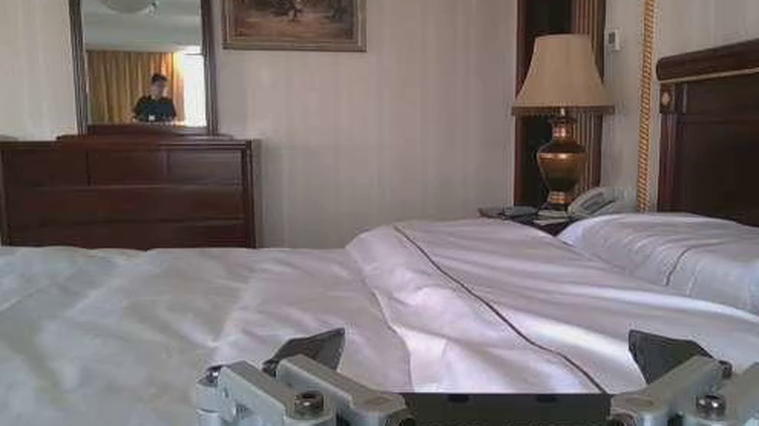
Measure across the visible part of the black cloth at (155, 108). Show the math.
Real size ≈ 20.7 cm
Edges: (134, 108), (174, 108)
Apparent size = 174 − 134 = 40 px
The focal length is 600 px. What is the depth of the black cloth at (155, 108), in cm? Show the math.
Distance = focal length × real size / apparent size = 600 × 20.7 / 40 = 310.5 cm
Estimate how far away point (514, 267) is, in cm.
110.5
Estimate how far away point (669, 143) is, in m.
2.04
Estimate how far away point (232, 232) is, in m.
3.02
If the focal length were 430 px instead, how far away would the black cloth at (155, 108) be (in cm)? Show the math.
Distance = focal length × real size / apparent size = 430 × 20.7 / 40 = 222.5 cm
